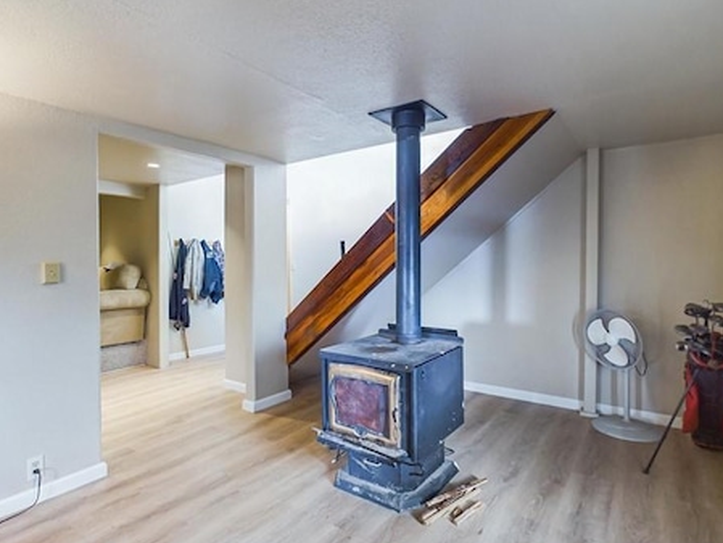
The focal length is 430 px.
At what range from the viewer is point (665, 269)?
332 centimetres

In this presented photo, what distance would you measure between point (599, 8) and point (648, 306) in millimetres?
2652

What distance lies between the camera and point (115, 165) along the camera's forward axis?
4.01 m

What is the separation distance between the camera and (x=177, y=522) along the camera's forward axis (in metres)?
2.14

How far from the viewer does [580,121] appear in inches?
107

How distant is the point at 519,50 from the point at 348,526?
227cm

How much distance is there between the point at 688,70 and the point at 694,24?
50 cm

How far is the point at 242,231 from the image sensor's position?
12.0 ft

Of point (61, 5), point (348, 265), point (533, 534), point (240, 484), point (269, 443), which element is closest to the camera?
point (61, 5)

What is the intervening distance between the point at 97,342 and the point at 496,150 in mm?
2715

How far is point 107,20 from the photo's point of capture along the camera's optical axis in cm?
146

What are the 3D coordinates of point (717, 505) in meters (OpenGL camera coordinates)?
(1.79, -1.17, -2.28)

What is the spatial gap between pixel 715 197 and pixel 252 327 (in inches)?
142

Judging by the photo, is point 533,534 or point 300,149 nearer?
point 533,534

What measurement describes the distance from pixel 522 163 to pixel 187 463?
293 centimetres

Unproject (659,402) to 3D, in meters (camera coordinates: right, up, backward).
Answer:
(2.25, -0.98, -3.38)

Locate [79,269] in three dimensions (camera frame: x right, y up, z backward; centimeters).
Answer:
(-160, 2, -243)

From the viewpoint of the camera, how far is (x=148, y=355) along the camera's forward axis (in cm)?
511

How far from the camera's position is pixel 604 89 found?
86.6 inches

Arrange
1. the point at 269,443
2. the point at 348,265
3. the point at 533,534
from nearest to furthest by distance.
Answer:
the point at 533,534, the point at 269,443, the point at 348,265

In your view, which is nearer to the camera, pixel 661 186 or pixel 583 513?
pixel 583 513

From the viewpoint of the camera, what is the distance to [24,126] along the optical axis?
2175 mm
